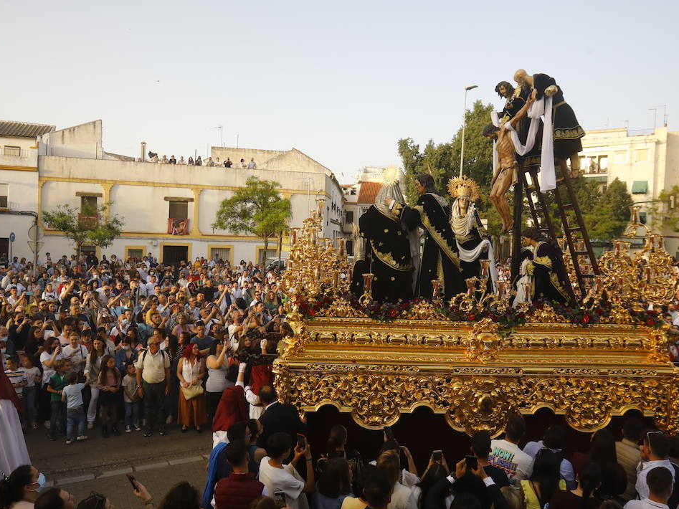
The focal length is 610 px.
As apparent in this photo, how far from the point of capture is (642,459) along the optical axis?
17.3ft

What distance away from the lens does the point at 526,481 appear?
4.72 meters

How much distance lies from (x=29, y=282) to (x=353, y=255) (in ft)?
42.0

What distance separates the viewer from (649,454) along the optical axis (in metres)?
5.03

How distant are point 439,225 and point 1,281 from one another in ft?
48.6

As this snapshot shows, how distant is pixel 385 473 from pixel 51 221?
35845mm

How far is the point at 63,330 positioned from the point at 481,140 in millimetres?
15790

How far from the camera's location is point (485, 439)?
15.1 feet

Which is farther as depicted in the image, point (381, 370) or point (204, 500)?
point (381, 370)

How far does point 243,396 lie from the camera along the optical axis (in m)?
7.14

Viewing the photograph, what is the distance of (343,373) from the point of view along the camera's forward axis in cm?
688

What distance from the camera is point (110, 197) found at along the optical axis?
39.5 metres

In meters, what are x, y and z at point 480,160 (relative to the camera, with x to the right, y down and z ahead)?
(4.56, -3.04, 19.76)

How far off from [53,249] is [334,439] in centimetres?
3798

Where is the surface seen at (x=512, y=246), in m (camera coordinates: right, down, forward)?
(2.46, -0.11, 8.67)

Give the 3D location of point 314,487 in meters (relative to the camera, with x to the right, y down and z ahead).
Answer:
(-0.24, 2.23, 5.81)

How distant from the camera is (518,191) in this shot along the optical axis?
8335 mm

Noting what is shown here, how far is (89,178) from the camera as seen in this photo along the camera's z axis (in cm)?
3897

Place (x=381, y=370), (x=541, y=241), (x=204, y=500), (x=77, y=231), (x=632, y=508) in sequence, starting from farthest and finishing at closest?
1. (x=77, y=231)
2. (x=541, y=241)
3. (x=381, y=370)
4. (x=204, y=500)
5. (x=632, y=508)

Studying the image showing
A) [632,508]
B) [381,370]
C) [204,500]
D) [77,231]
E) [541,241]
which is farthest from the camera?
[77,231]

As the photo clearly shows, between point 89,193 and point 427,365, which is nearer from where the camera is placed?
point 427,365

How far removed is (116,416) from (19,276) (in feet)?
36.0

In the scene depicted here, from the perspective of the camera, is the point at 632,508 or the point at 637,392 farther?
the point at 637,392
